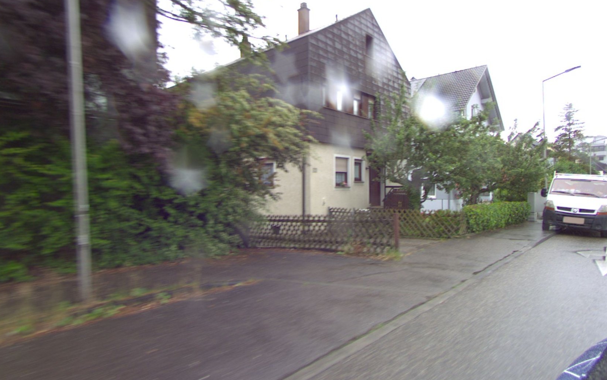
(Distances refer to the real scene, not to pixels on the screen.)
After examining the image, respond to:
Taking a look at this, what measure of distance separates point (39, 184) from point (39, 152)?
17.8 inches

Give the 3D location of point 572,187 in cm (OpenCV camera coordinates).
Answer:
(1009, -8, 1441)

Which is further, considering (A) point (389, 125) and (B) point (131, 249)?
(A) point (389, 125)

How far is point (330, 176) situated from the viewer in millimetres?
14580

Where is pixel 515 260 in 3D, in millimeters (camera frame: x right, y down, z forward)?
(4525, 1446, 8123)

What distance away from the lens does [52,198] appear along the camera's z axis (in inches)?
214

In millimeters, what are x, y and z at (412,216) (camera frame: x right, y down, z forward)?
(4060, 974, 13996)

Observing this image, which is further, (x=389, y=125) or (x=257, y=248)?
(x=389, y=125)

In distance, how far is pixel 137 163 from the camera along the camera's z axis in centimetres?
546

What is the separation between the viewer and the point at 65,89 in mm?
4603

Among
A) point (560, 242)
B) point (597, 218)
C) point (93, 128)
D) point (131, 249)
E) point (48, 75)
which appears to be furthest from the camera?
point (597, 218)

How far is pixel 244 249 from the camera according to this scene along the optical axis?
9940mm

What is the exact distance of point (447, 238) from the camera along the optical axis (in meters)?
11.2

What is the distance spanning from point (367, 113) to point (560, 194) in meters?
7.68

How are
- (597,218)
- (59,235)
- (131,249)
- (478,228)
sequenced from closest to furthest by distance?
(59,235), (131,249), (478,228), (597,218)

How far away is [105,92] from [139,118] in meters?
0.60

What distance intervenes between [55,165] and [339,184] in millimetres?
11225

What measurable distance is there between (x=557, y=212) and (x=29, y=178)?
15813mm

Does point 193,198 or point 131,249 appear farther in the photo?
point 193,198

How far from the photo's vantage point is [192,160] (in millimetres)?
6875

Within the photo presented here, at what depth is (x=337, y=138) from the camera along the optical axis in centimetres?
1464

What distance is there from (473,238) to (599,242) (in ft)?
12.6

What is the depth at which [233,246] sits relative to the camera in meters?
8.97
